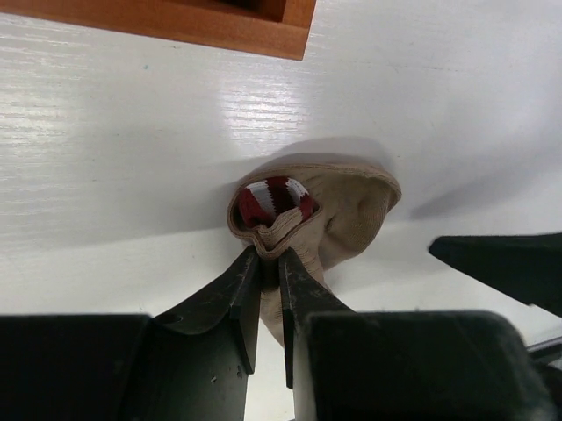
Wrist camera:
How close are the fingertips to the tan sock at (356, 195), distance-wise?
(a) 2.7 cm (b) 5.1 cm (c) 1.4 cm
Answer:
(b) 5.1 cm
